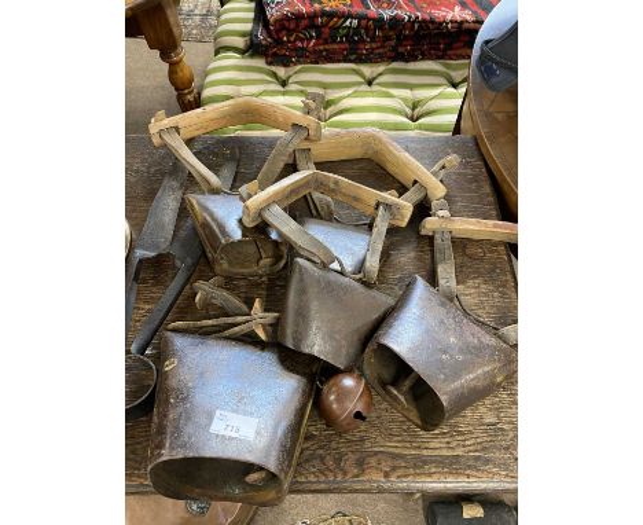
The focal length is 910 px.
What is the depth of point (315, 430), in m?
0.79
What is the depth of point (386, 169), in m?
0.99
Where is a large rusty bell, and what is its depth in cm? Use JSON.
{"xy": [345, 401], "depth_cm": 76.0}
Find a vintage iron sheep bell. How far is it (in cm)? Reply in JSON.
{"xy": [228, 419], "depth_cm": 72.0}
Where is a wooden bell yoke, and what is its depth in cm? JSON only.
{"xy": [223, 120], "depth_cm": 97.2}
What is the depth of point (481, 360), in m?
0.77
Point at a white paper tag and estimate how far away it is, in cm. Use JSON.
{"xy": [234, 425], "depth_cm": 71.8}
